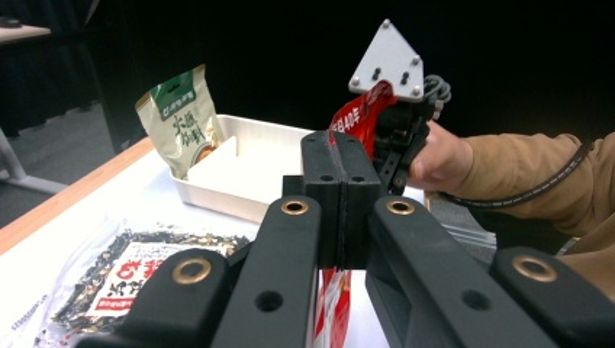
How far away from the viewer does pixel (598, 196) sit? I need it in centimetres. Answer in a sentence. From the lens, pixel (598, 196) is about 35.1 cm away.
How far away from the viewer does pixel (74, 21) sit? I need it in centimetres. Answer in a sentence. From the lens, pixel (74, 21) is about 217.2 cm away.
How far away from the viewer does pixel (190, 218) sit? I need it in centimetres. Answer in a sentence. From the lens, pixel (190, 218) is about 45.2 cm away.
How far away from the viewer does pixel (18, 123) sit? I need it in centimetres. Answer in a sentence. From the lens, pixel (18, 123) is about 191.9 cm away.
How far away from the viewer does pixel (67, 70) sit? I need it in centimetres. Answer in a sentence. From the lens, pixel (67, 70) is about 214.2 cm away.
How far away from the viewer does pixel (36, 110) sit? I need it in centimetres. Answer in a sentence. From the lens, pixel (36, 110) is about 200.6 cm away.
